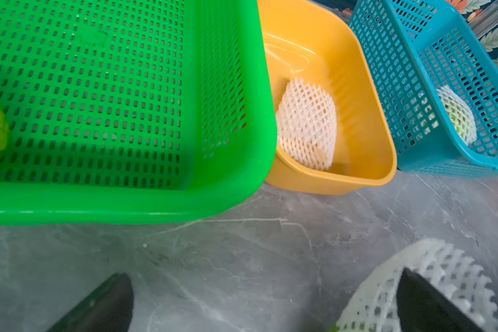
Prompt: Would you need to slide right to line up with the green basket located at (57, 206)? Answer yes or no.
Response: no

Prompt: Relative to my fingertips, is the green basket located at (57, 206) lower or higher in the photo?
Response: higher

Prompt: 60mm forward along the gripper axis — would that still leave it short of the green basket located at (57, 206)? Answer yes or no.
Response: no

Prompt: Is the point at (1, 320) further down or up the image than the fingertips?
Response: down

